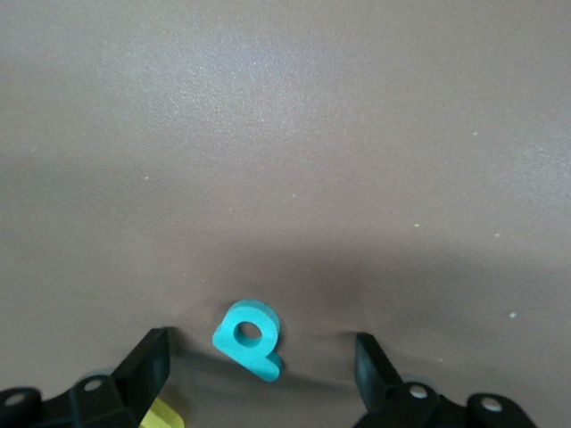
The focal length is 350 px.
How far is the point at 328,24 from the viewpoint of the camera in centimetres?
13.5

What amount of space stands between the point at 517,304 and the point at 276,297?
98mm

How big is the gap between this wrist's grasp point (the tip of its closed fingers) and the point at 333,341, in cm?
3.5

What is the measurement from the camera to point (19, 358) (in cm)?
15.9

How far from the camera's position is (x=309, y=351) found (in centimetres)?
14.7

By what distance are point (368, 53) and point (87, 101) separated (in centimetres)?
11.8

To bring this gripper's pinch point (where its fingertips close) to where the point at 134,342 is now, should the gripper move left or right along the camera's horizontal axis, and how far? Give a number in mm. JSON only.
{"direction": "left", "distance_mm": 58}

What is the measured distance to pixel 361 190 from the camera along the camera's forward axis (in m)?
0.139

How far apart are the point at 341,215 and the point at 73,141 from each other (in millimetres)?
119

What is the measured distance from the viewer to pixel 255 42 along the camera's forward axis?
0.452 ft

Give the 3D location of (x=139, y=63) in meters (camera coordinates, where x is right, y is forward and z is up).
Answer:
(-0.062, 0.142, 0.063)

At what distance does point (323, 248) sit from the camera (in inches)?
5.62

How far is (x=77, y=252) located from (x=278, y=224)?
0.091 m

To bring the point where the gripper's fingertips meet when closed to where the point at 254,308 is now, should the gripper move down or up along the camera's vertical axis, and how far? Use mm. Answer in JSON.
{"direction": "up", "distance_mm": 22}

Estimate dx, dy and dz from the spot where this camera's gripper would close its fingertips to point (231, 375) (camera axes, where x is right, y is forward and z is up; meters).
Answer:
(-0.014, -0.013, -0.011)

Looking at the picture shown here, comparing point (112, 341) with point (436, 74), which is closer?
point (436, 74)

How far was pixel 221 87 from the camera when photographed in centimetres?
14.0

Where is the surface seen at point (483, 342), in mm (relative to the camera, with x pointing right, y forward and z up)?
(80, 141, -53)

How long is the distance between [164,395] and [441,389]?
121mm

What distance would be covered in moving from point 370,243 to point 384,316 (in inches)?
1.22

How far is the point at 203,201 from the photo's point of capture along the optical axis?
14.5cm

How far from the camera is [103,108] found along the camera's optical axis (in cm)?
14.5

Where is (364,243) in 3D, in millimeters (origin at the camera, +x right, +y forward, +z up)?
(31, 141, -12)
